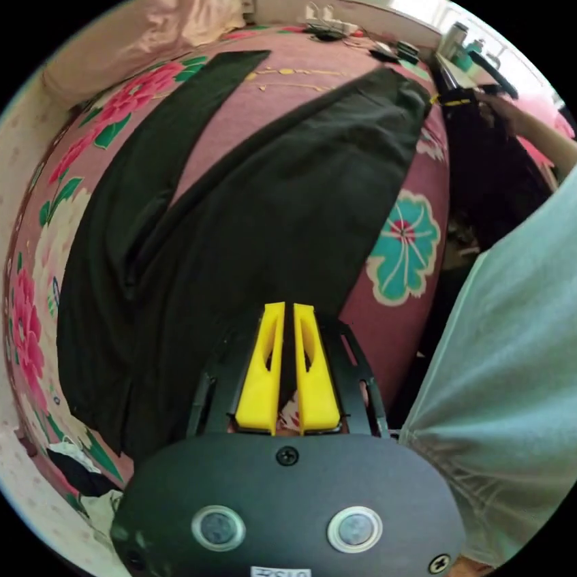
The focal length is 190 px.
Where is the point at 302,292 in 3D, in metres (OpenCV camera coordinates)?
(0.017, 0.005, 0.245)

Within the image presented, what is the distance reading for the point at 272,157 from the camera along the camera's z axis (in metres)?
0.260

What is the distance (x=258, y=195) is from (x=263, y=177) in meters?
0.032

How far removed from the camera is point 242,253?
9.83 inches

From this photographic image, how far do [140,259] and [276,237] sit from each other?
0.221 meters

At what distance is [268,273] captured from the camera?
0.247 meters

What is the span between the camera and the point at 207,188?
0.259 m

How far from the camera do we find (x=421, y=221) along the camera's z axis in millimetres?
269

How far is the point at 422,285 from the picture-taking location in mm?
261

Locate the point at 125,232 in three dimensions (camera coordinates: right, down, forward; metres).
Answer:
(-0.288, -0.107, 0.260)

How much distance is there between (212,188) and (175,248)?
106 millimetres

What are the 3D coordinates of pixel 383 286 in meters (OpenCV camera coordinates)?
(0.137, -0.005, 0.257)

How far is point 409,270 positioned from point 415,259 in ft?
0.077

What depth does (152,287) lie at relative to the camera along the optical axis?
0.818 ft

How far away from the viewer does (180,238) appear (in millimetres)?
257

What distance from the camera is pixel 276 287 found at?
0.245m

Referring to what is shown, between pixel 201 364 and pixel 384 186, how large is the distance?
0.386m
